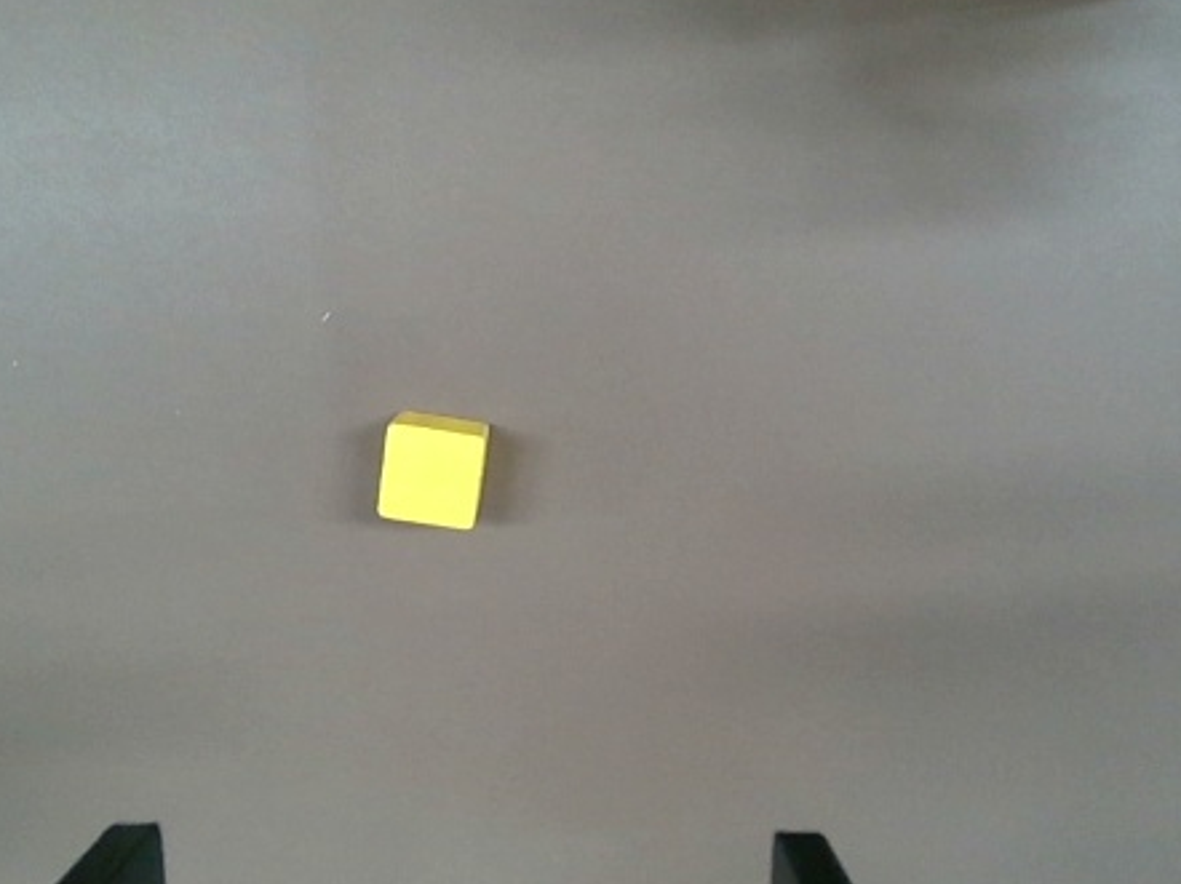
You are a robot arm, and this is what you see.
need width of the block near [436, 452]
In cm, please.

5.1

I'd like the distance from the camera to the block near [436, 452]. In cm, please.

52.5

